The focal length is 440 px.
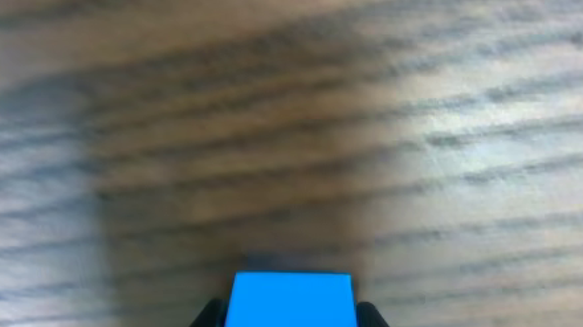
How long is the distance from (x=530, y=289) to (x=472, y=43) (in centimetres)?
5.8

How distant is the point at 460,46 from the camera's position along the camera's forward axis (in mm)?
77

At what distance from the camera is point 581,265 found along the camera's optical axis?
3.70 inches

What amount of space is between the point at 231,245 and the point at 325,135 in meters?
0.031

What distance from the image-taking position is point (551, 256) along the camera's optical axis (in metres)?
0.093

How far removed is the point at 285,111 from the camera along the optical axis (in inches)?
3.21

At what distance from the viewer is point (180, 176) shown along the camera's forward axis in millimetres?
86

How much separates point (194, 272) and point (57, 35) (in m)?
0.054

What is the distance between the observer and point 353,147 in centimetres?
8.4

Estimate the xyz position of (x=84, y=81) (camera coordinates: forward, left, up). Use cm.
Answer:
(8.0, 3.8, 1.5)

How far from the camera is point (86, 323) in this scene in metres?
0.101

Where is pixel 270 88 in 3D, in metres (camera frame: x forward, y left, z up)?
(0.080, 0.004, 0.014)

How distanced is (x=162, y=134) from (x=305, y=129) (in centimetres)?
2.7

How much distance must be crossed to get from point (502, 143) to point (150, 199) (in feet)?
0.231

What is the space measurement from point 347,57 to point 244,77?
1.9 cm

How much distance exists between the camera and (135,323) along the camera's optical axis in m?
0.101

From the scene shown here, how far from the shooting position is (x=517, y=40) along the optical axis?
0.077 m

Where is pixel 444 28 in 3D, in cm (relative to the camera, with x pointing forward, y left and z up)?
(7.6, -2.6, 2.3)
